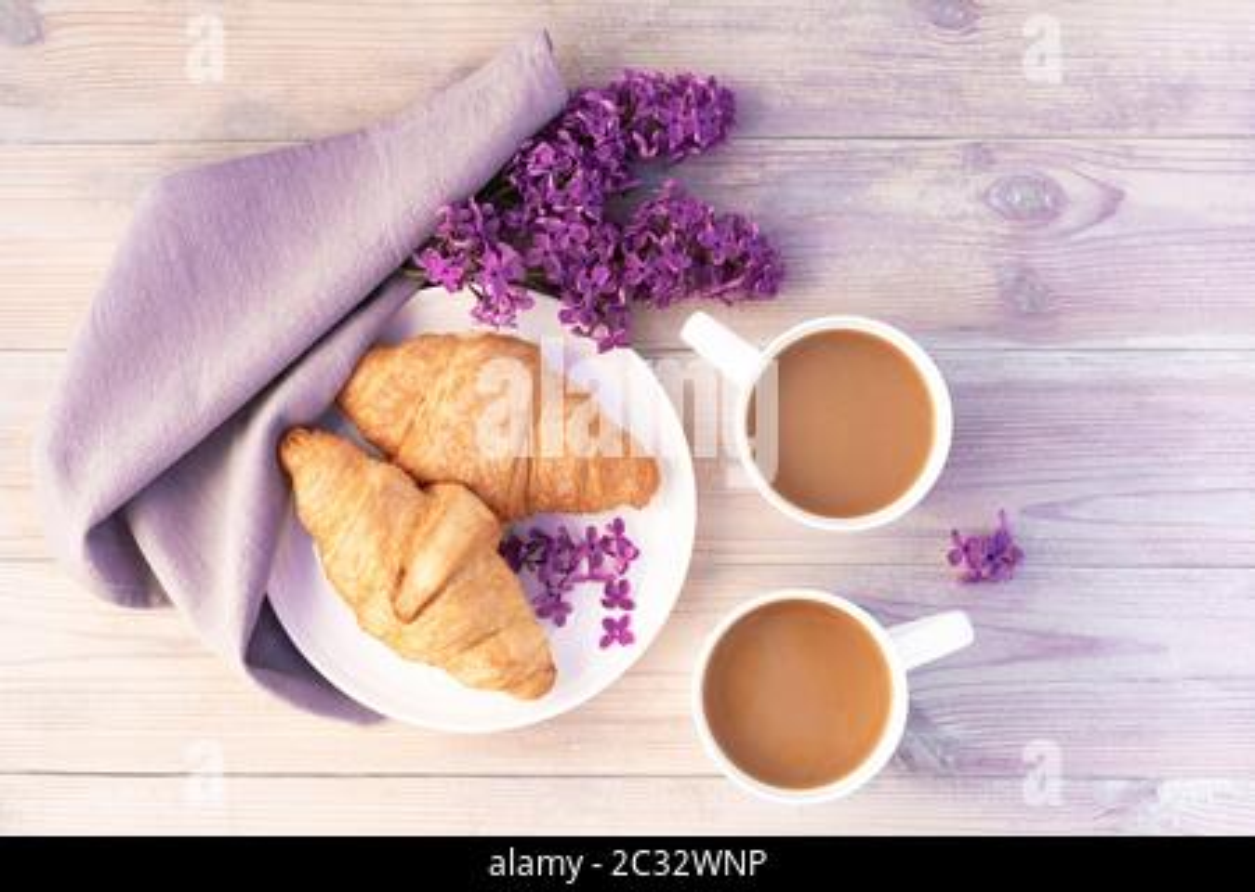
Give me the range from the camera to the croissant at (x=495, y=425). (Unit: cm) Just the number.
80.4

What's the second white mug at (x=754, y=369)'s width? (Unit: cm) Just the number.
8.5

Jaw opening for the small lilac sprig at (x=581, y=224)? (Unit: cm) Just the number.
10.4

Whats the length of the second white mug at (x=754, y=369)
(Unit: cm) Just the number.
11.9

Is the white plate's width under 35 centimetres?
yes

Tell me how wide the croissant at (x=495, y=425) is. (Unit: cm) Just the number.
6.5

